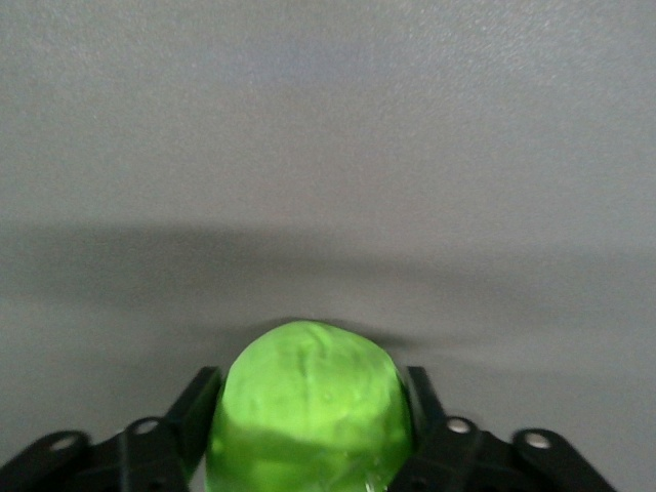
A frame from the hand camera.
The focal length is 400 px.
By my estimate, the apple seen at (308, 405) is 11.8 centimeters from the camera.
The depth of the surface at (424, 387) is 13.5 centimeters.
Taking depth into account, the surface at (347, 464) and the apple seen at (308, 405) are 2.0 centimeters apart.
